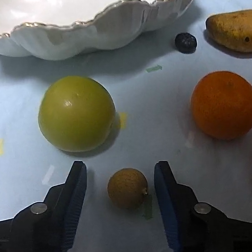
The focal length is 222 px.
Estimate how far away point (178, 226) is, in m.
0.07
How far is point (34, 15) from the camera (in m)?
0.26
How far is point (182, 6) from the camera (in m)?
0.16
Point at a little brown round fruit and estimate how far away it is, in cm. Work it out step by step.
Pixel: (126, 187)
Endpoints: (107, 189), (147, 189)
Size in the image = 147 − 107 = 40 px
Actual size ≈ 2.1 cm
Depth = focal length × actual size ÷ size in the image = 222 × 2.1 ÷ 40 = 11.7 cm
